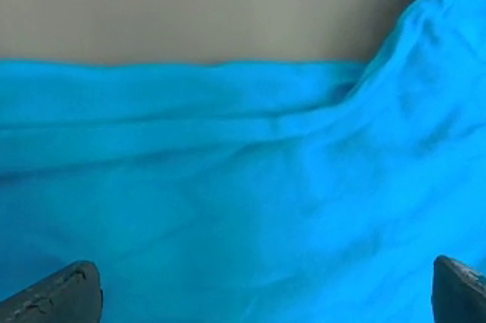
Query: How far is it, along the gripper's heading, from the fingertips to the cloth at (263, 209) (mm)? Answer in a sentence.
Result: Only counting the approach direction, the cloth at (263, 209) is forward of the fingertip plane by 36mm.
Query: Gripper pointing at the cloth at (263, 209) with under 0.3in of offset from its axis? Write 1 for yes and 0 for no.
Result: 0
